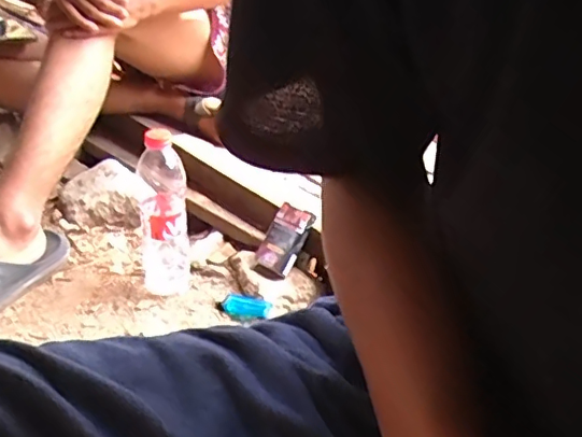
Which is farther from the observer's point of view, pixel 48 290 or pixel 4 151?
pixel 4 151

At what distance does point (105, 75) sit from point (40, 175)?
188 millimetres

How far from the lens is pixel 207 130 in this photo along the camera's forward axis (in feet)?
3.496

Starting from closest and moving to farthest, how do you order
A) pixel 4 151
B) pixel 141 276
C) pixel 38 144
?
pixel 38 144 → pixel 141 276 → pixel 4 151

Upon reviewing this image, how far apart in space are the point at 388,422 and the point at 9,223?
652 mm

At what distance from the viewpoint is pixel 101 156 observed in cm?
108.6

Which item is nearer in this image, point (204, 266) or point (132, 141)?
point (204, 266)

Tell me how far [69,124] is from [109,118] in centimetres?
18.2

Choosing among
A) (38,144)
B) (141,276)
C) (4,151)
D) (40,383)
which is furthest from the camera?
(4,151)

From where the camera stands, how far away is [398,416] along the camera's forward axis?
271mm

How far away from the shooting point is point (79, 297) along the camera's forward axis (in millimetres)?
822

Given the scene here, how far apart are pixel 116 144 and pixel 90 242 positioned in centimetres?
21.5

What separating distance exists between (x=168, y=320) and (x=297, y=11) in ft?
1.868

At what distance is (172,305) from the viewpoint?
2.687ft

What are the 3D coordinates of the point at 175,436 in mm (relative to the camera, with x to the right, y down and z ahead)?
(-56, 107, 295)

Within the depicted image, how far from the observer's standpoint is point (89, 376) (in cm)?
32.0

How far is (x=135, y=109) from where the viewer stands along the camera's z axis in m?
1.031

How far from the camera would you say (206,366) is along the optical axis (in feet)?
1.107

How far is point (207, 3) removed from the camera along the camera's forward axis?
1.044 metres

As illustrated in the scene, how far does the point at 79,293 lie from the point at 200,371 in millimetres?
556

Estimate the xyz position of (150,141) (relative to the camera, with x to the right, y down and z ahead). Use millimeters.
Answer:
(-170, -93, 725)

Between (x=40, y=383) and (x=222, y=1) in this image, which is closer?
(x=40, y=383)

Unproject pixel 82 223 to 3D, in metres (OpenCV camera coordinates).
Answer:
(-0.330, 0.008, 0.944)
